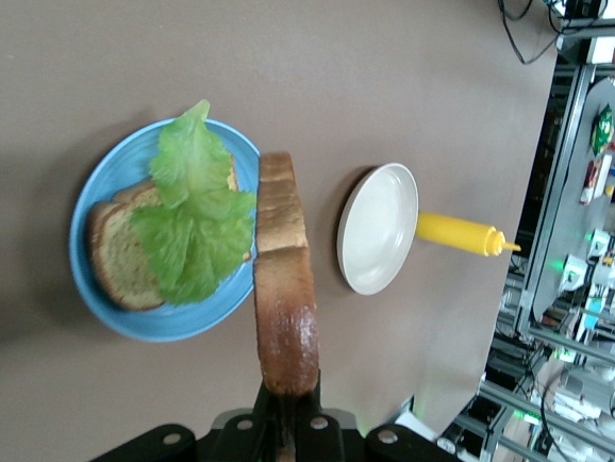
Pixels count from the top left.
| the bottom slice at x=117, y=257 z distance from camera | 0.329 m |
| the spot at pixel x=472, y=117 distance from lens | 0.834 m |
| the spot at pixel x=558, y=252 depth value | 2.123 m |
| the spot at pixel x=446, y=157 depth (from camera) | 0.782 m |
